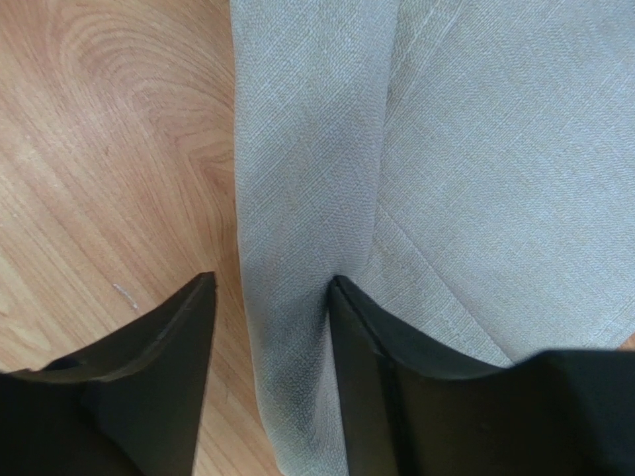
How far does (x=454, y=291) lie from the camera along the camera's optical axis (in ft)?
0.596

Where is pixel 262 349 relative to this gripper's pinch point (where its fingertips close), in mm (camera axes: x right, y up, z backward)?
(-3, -23, -1)

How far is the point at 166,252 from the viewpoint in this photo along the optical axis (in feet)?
0.505

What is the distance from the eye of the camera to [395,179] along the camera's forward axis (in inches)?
6.50

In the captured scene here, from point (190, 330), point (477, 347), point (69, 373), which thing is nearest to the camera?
point (69, 373)

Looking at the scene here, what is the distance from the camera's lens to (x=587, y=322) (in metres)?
0.201

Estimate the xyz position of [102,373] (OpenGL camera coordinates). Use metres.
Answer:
(-0.035, -0.022, -0.066)

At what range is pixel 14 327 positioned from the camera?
14.7 cm

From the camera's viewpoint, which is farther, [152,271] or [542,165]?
[542,165]

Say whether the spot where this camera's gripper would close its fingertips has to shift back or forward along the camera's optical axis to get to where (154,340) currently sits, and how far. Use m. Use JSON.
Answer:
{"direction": "back", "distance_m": 0.063}

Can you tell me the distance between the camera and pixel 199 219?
0.154 meters

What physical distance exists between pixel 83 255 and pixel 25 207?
0.026 m

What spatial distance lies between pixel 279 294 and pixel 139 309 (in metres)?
0.056

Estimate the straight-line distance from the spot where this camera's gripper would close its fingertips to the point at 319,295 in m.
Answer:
0.018

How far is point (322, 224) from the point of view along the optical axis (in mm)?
145

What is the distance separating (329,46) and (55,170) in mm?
103

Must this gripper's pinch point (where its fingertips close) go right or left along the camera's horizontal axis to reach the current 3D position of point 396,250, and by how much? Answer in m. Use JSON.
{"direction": "right", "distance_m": 0.047}

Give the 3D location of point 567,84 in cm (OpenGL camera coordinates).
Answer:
(9.5, 5.9, -17.3)

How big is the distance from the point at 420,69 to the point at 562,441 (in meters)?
0.146

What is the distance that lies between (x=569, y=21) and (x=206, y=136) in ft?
0.466

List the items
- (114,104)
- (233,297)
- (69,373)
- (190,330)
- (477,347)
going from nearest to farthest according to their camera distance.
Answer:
(69,373), (190,330), (114,104), (233,297), (477,347)

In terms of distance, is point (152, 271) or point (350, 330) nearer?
point (350, 330)

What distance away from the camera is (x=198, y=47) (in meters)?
0.142

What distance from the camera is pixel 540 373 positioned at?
0.038 meters

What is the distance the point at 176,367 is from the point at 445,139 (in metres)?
0.127

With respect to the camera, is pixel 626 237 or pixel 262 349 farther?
pixel 626 237

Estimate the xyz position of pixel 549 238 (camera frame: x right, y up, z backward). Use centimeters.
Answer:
(9.5, 0.0, -18.7)
